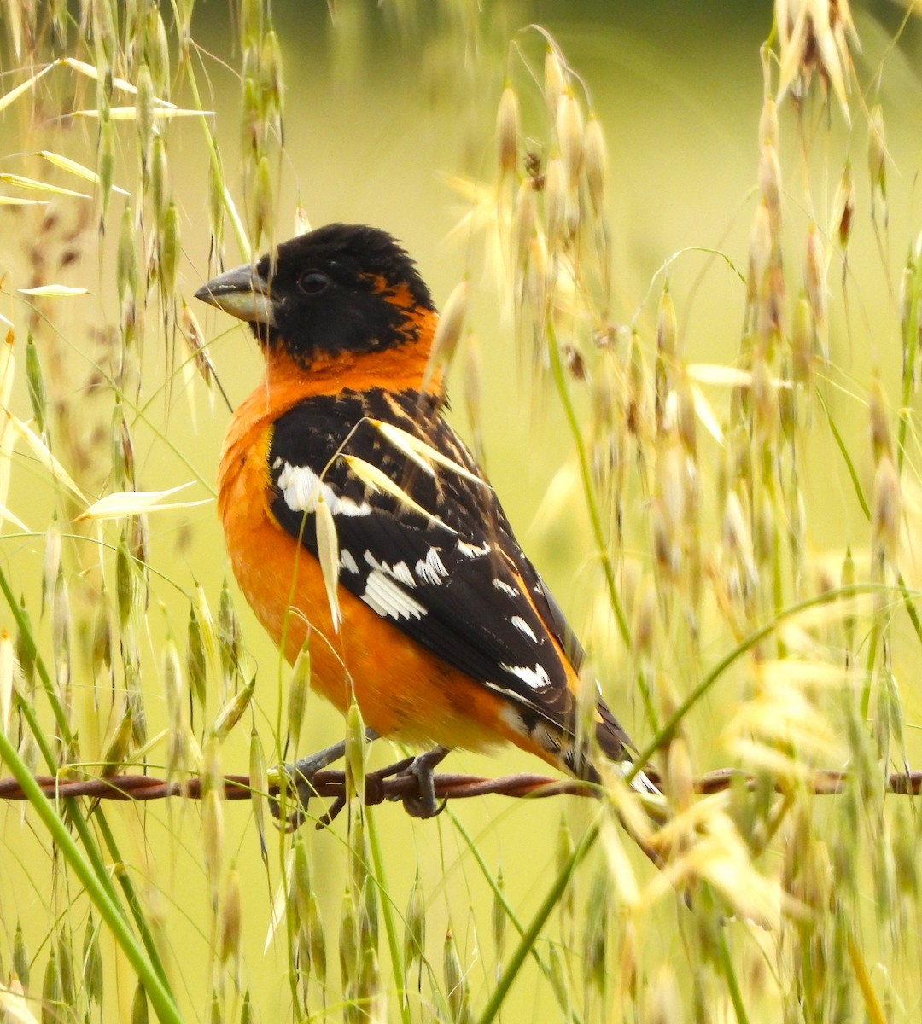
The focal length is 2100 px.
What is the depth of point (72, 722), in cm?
37.3
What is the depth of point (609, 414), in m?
0.343
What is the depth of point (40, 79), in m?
0.362
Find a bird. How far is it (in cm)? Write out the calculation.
Position in the image: (388, 518)
Edges: (265, 256), (577, 776)
Span in pixels = sqrt((577 - 265)**2 + (776 - 256)**2) = 606 px
True span ~ 14.0 cm
Depth = focal length * true span / span in pixels = 2100 * 14.0 / 606 = 48.5 cm
